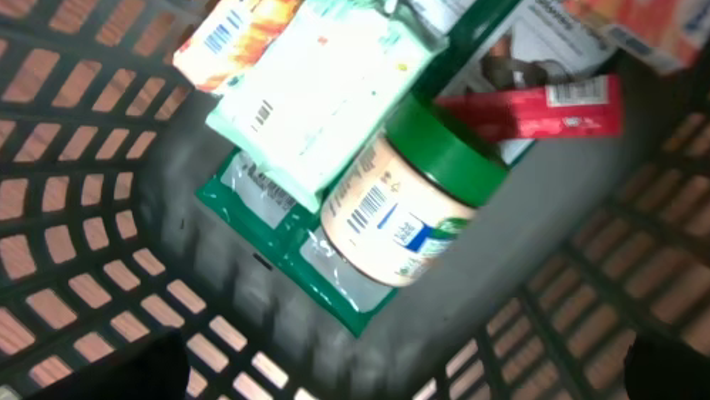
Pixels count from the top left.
Query: Would a 6 centimetres slot accommodate the red stick packet located at <574, 110> widthwise? (yes/no)
Result: yes
Query: Please estimate the real-world length of the red stick packet located at <574, 110>, taking its longest visible dimension. Say it as you would aloud.
Result: nine centimetres
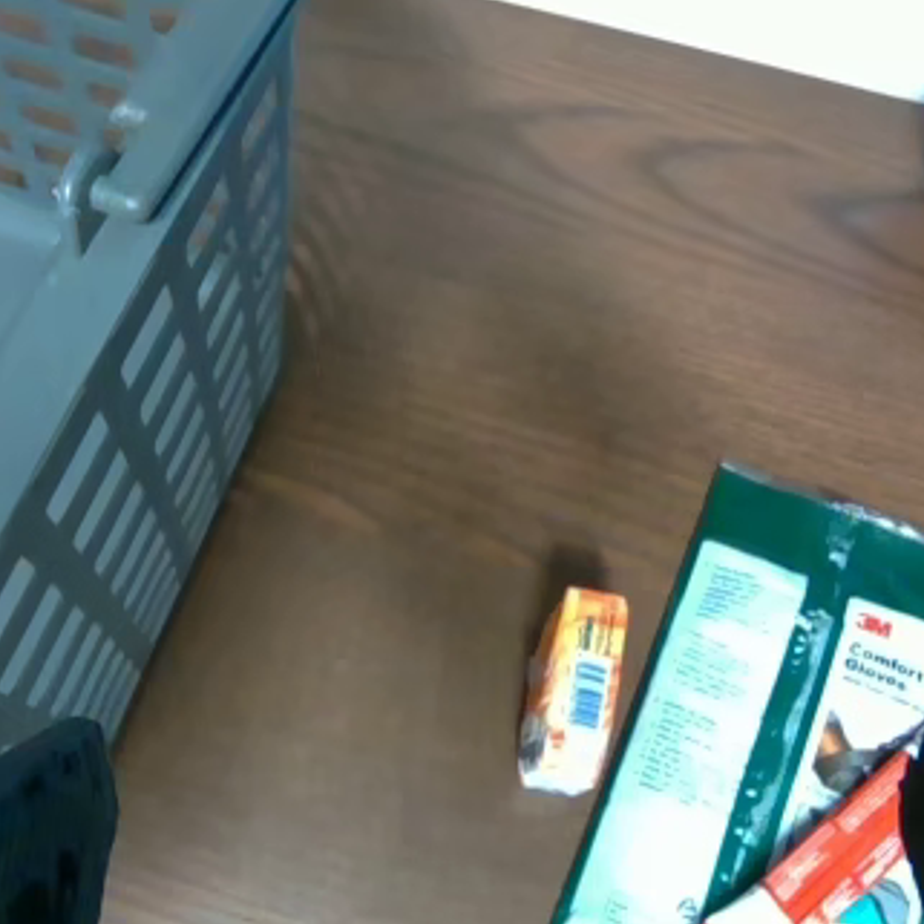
Query: Would a 8 centimetres slot accommodate the orange box located at <574, 672> widthwise? (yes/no)
Result: yes
Query: Please estimate the real-world length of the orange box located at <574, 672>, taking its longest visible dimension. Say it as you would aloud.
Result: eight centimetres
